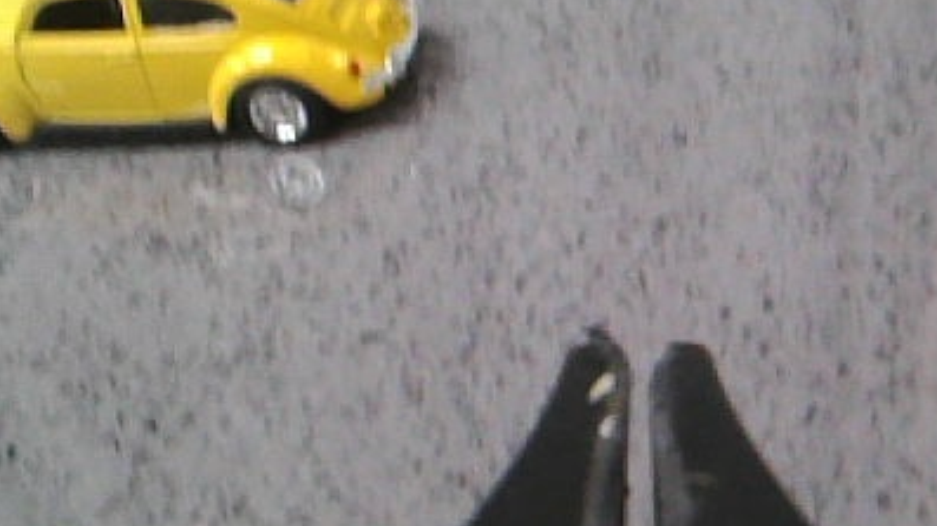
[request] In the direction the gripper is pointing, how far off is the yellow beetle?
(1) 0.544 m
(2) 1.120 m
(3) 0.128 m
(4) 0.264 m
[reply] 3
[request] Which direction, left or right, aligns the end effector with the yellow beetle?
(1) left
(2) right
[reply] 1
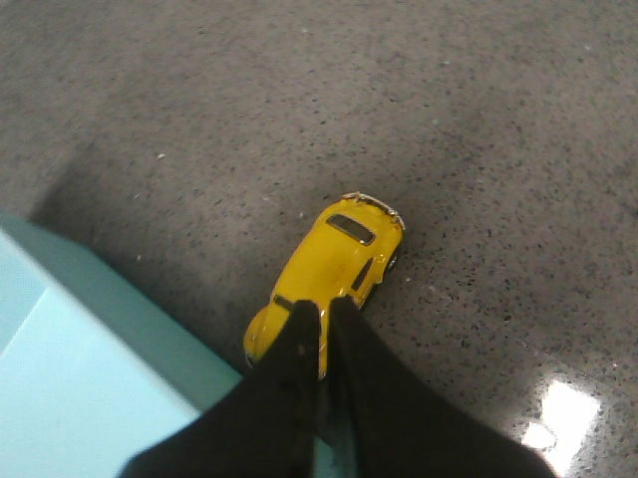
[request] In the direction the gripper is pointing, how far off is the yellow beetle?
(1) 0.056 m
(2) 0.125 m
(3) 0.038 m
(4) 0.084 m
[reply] 2
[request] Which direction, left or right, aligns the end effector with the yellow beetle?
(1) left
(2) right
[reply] 2
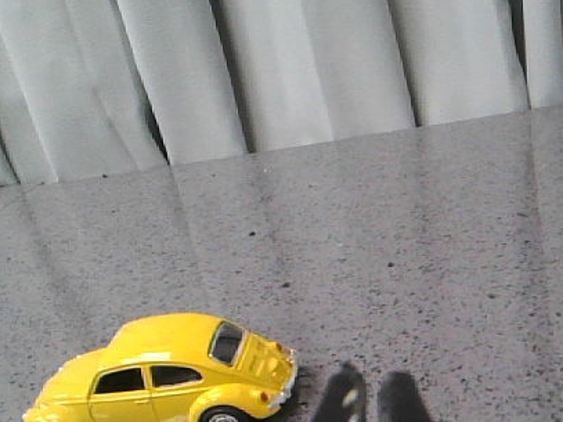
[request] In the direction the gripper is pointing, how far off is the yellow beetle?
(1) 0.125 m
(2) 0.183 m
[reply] 1
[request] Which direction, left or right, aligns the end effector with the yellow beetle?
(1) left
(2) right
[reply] 1
